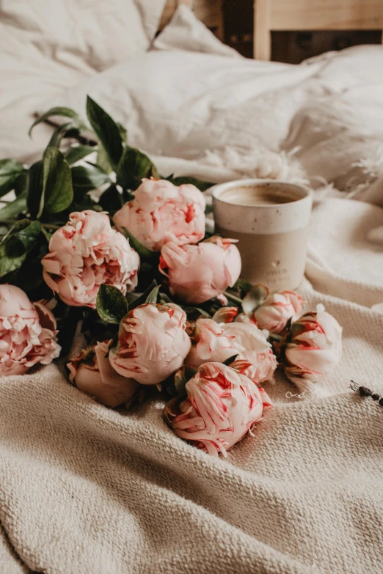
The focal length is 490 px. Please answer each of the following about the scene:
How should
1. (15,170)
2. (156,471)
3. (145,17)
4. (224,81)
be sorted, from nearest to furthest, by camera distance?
(156,471), (15,170), (224,81), (145,17)

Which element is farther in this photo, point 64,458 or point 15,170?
point 15,170

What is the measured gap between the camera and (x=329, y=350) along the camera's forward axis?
0.40m

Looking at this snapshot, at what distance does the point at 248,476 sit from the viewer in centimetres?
32

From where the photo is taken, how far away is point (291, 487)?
1.04 feet

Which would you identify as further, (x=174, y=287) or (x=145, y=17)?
(x=145, y=17)

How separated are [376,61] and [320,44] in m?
0.66

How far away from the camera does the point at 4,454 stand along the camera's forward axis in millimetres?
341

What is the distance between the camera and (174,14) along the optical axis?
1.25 m

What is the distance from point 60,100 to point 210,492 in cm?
79

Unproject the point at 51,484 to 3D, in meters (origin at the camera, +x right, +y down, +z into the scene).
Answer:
(-0.09, 0.13, 0.33)

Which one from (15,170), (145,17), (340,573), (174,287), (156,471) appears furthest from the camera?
(145,17)

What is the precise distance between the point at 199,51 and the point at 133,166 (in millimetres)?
820

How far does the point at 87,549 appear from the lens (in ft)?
0.95

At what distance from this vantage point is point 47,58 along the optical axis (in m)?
1.03

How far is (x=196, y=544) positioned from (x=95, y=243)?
0.70ft

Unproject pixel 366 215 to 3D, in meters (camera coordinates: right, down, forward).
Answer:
(0.26, -0.11, 0.73)

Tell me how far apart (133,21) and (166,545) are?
3.90ft

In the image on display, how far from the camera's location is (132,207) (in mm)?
434

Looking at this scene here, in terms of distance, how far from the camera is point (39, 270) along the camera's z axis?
1.41ft

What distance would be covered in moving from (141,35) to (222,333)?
106cm

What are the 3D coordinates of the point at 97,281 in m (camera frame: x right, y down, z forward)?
(-0.07, 0.00, 0.37)

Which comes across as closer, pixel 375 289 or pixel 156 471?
pixel 156 471
